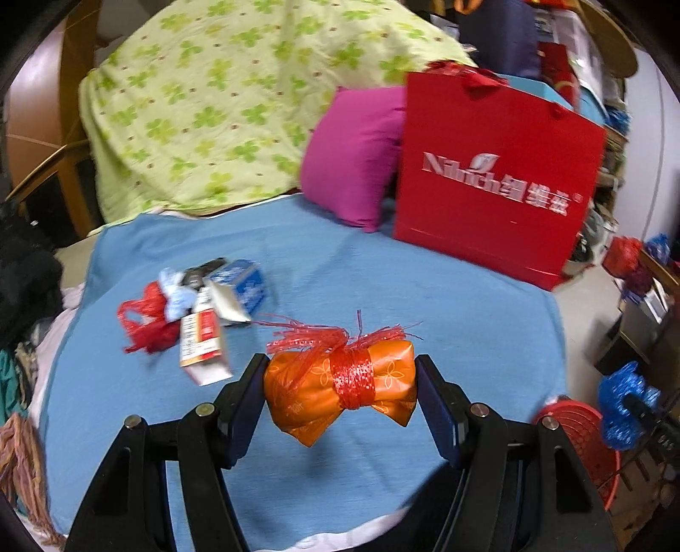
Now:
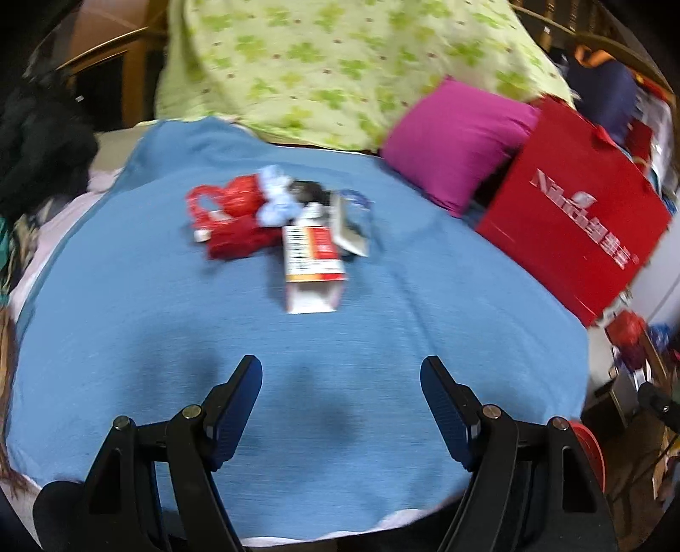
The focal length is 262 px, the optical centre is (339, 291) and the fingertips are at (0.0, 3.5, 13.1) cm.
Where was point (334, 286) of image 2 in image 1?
[220, 359]
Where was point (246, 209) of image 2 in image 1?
[158, 310]
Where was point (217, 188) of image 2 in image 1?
[134, 301]
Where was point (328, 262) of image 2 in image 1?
[208, 342]
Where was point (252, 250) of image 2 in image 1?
[173, 340]
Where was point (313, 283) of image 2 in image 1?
[201, 362]
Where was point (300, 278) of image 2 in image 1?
[189, 362]
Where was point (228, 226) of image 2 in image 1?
[148, 328]
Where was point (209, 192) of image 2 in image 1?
[130, 306]
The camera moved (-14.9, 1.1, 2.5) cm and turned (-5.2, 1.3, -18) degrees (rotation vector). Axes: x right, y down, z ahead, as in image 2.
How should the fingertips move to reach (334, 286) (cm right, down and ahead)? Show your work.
Same point in image 1: (220, 359)
Lens distortion: too large to triangulate
Depth by eye ≈ 24.1 cm
Right of the camera = (x - centre x) × depth / focal length = (334 - 339) × 24.1 / 262 = -0.5 cm
Down from the camera = (y - centre y) × depth / focal length = (286 - 291) × 24.1 / 262 = -0.5 cm
From the fingertips = (right, down, depth) - fingertips = (-0.5, -0.5, 24.1) - (0.0, 3.5, 13.1) = (-0.5, -4.0, 11.0) cm
Would closing now pinch that exact spot? no
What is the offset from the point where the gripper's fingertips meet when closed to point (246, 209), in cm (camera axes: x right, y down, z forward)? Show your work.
Same point in image 1: (158, 310)
Lens distortion: too large to triangulate
Depth by eye ≈ 26.9 cm
Right of the camera ≈ -10.3 cm
Down from the camera ≈ -9.2 cm
From the fingertips = (right, down, depth) - fingertips = (-10.3, -9.2, 26.9) - (0.0, 3.5, 13.1) = (-10.3, -12.7, 13.8) cm
Would closing now pinch that exact spot? no
